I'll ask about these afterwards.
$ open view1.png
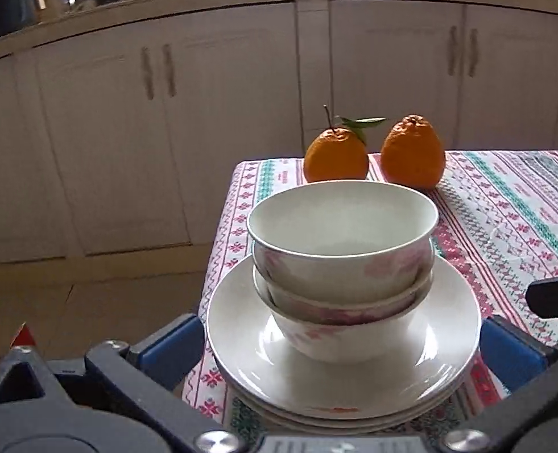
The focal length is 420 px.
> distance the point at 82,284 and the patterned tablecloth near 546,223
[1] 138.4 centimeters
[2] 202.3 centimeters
1
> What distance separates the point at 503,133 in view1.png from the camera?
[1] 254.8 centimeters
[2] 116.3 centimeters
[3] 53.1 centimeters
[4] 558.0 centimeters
2
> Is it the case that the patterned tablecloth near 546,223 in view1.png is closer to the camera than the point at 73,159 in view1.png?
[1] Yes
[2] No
1
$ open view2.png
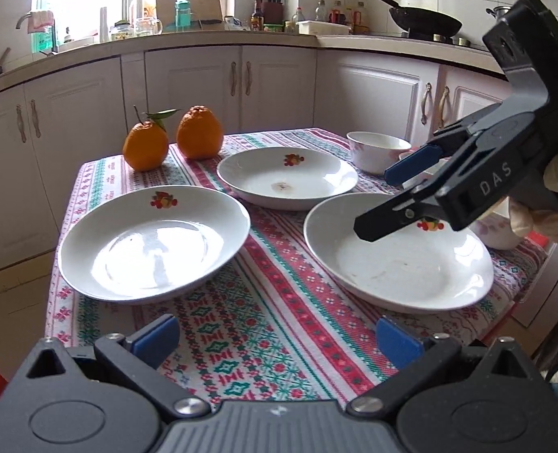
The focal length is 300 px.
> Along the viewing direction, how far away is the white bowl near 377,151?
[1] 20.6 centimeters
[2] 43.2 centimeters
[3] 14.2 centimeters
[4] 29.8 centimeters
2
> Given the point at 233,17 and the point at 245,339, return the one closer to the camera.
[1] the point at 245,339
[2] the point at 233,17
1
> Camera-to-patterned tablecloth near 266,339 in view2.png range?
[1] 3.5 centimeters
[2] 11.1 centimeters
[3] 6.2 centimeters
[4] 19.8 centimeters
4
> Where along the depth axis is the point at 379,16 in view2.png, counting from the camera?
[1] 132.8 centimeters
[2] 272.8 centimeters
1
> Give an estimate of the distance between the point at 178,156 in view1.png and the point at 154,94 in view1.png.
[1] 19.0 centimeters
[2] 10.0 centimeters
1
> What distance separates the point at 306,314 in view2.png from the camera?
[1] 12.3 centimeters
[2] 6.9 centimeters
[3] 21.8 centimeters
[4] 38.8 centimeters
3
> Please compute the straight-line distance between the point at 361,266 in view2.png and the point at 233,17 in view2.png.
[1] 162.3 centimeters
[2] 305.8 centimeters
1
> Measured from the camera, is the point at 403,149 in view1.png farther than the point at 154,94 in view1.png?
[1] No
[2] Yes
1
